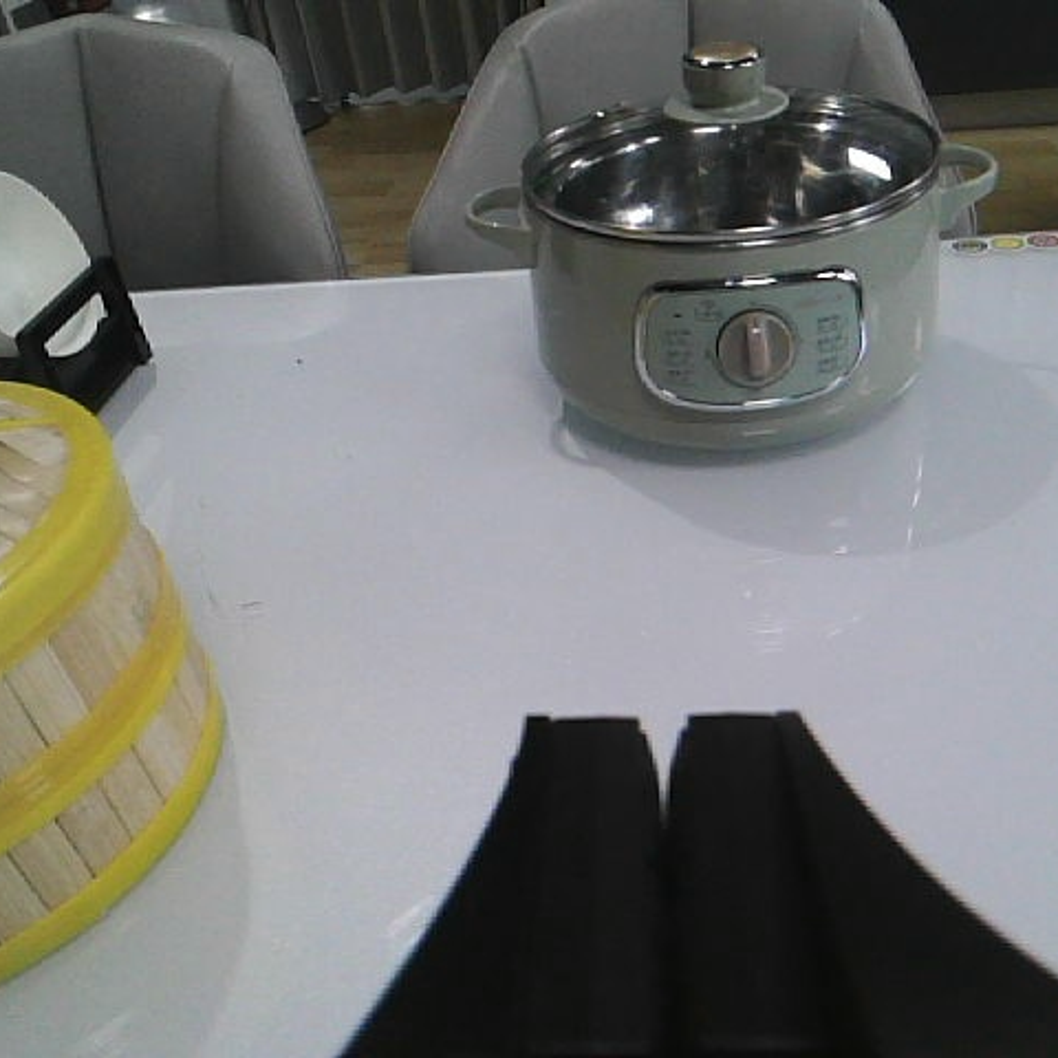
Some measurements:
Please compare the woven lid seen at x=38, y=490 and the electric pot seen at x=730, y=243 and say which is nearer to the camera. That's the woven lid.
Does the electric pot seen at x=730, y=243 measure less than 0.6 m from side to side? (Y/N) Y
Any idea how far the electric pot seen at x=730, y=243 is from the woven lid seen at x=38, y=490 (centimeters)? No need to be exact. About 32 cm.
